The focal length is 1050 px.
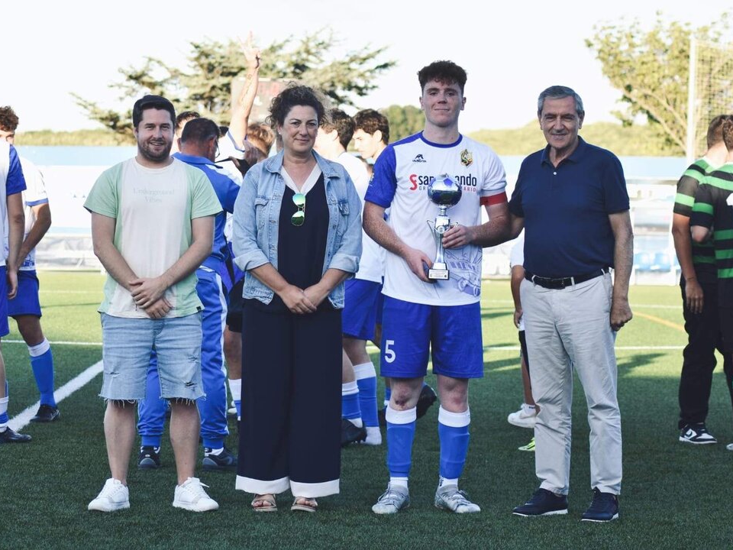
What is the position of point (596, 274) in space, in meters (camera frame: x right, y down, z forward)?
(1.11, 0.00, 5.05)

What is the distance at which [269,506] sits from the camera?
5.10 meters

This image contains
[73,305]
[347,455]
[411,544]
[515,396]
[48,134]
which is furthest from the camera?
[48,134]

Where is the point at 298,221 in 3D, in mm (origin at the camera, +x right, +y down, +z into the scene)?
(-325, -259, 5028)

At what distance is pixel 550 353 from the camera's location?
523cm

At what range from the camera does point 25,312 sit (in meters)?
7.39

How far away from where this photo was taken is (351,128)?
7632mm

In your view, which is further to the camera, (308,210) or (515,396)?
(515,396)

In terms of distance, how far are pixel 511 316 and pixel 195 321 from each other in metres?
11.3

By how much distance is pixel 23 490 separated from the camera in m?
5.36

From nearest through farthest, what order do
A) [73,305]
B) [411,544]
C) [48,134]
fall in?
[411,544]
[73,305]
[48,134]

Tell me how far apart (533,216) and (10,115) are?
4.16m

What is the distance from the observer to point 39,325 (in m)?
7.50

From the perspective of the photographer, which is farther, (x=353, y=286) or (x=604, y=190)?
(x=353, y=286)

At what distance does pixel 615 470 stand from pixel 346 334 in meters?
2.55

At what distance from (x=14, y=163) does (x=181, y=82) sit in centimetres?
3456

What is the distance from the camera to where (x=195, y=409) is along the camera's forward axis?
206 inches

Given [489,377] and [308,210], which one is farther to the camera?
[489,377]

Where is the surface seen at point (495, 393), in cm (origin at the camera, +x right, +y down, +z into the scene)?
(114, 105, 926)

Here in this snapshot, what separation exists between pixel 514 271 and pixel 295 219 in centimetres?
277

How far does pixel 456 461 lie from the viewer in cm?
529

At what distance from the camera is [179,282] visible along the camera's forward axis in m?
5.09

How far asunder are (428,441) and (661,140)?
128ft
